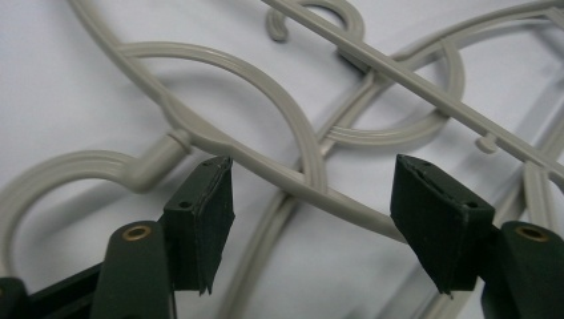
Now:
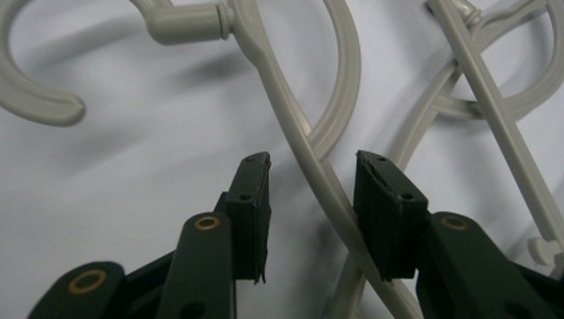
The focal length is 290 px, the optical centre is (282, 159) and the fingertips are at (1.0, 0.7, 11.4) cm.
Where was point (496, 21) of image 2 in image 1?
[399, 62]
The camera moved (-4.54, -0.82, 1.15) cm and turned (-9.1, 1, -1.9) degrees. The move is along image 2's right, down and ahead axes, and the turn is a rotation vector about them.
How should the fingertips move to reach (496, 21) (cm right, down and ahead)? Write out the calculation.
In image 1: (399, 62)
Lens distortion: small
Without the rotation = (399, 62) rotated by (9.1, -1, 1.9) degrees = (405, 13)
Parallax in x = 405 - 496 = -91 px
Pixels from centre = 405 - 282 = 123 px
Depth = (focal length * move right - pixels from centre * move ahead) / parallax = (290 * (-4.54) - 123 * 1.15) / (-91) = (-1316.6 - 141.45) / (-91) = -1458.05 / (-91) = 16.0 cm
Right of the camera ~ 12.0 cm
Down from the camera ~ -7.7 cm
From the fingertips = (right, down, depth) - fingertips = (12.0, -7.7, 16.0) - (1.0, 0.7, 11.4) = (11.0, -8.4, 4.6) cm
Would closing now pinch that exact spot? no
